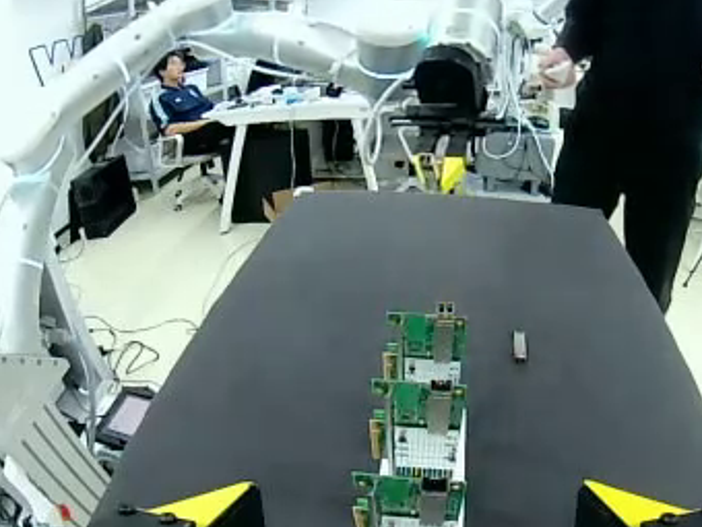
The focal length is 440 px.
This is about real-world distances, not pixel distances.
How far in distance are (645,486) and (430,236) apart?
1.772ft

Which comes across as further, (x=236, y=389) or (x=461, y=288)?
(x=461, y=288)

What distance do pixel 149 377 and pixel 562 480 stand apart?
5.628ft

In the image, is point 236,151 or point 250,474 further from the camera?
point 236,151

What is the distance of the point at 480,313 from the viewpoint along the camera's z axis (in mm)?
567

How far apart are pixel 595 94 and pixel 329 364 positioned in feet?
3.03

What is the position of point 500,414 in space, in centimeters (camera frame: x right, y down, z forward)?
(15.4, 15.6, 41.6)

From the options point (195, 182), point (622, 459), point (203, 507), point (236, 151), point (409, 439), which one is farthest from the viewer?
point (195, 182)

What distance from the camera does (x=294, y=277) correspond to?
68.9 cm

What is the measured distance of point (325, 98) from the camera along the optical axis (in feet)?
7.54

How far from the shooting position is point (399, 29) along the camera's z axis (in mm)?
537

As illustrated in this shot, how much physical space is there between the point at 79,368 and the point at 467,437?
5.156 ft

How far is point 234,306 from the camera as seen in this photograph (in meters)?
0.64

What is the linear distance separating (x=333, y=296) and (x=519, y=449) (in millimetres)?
347

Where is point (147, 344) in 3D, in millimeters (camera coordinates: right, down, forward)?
(-960, 330, 1859)

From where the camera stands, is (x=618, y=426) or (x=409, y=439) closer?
(x=409, y=439)

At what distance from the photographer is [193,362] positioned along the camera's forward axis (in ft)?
1.78

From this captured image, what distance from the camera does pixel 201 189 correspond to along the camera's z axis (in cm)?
352.8

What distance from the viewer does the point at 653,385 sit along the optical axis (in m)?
0.41

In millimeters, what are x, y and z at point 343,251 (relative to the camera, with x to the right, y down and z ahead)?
(-13, -21, 742)

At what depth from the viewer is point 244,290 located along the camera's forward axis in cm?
67.7

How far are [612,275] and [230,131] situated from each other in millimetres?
2649

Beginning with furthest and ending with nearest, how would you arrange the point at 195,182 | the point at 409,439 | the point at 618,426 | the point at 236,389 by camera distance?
the point at 195,182
the point at 236,389
the point at 618,426
the point at 409,439
